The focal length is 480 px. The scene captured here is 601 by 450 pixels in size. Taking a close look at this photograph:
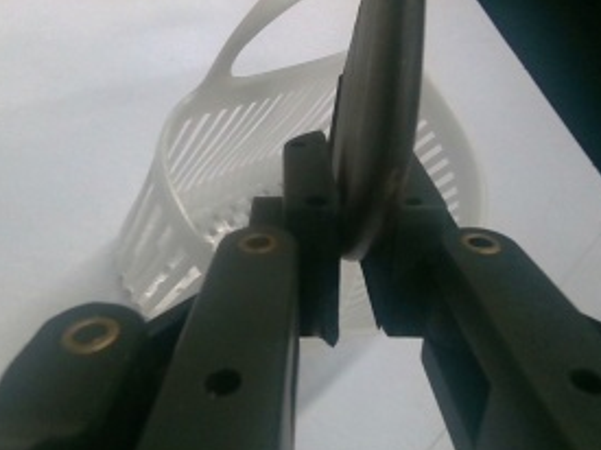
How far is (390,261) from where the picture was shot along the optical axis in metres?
0.087

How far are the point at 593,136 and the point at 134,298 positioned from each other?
1.872ft

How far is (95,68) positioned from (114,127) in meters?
0.035

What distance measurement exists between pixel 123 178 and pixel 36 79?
6.0 centimetres

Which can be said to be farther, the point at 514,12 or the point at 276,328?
the point at 514,12

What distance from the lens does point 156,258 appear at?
155 mm

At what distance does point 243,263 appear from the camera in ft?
0.251

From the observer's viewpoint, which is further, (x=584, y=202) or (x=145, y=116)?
(x=584, y=202)

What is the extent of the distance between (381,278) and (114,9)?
0.239 meters

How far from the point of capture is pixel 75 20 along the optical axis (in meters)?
0.241

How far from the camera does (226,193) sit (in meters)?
0.237

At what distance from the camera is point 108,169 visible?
216 mm

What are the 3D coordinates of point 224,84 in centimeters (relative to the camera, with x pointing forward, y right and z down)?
(13.9, -2.2, -4.1)

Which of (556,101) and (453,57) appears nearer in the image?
(453,57)

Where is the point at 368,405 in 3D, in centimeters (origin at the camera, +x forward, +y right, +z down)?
(23.2, 3.3, 8.8)

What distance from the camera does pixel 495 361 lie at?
0.061m

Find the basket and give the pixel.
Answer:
(219, 162)

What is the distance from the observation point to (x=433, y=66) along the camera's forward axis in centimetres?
40.1
